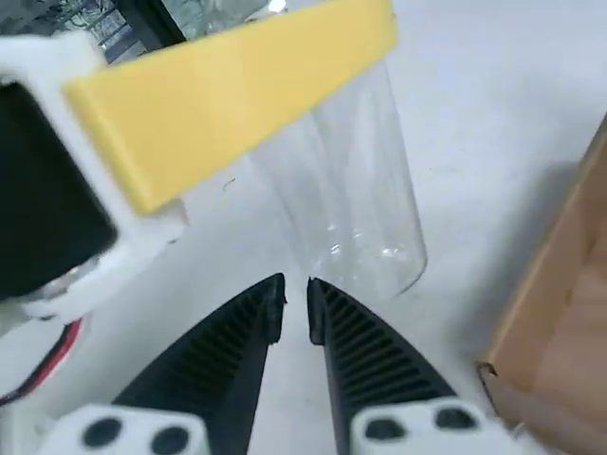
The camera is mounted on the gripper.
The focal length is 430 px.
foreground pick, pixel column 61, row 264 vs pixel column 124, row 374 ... Pixel column 61, row 264.
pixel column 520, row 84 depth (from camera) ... 30.0 centimetres.
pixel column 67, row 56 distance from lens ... 7.8 centimetres.
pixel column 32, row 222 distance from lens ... 7.8 centimetres.
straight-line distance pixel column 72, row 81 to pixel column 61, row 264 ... 3.4 centimetres.
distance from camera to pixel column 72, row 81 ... 7.6 centimetres.
